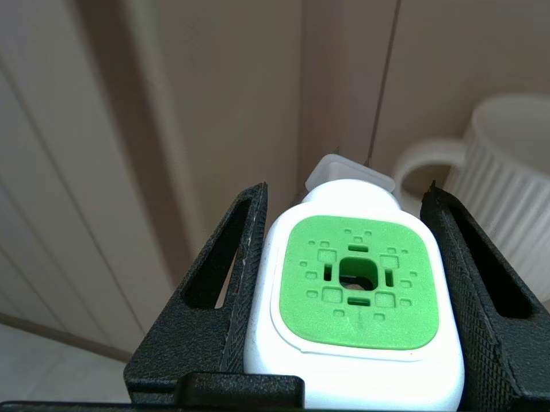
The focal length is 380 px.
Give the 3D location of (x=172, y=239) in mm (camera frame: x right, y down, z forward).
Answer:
(-41, 14, 157)

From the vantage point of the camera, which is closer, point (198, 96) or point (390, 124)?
point (198, 96)

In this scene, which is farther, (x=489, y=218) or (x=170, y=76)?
(x=489, y=218)

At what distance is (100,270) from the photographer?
727 millimetres

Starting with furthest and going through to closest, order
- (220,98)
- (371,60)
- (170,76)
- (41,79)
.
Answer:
(41,79)
(371,60)
(220,98)
(170,76)

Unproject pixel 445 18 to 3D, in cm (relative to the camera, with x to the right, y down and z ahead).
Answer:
(10.0, -11.1, 21.0)

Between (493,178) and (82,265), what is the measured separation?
74.3 cm

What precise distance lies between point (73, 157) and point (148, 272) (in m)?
0.234

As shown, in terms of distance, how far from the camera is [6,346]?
114.4 centimetres

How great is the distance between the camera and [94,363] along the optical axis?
108.0cm

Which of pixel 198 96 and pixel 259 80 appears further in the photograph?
pixel 259 80

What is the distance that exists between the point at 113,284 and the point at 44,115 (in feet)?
1.207

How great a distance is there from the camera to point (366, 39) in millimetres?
236

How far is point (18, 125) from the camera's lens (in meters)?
0.520

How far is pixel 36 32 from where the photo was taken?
402 mm

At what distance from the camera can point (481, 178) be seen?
0.179 metres

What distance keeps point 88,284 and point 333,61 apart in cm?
72.3

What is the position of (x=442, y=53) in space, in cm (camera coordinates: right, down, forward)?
(10.5, -9.6, 22.5)

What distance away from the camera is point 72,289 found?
83.1 cm

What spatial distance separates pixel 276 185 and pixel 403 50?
0.391 ft

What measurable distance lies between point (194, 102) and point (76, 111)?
396 millimetres

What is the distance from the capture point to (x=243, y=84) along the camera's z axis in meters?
0.168

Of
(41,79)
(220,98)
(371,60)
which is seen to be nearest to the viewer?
(220,98)
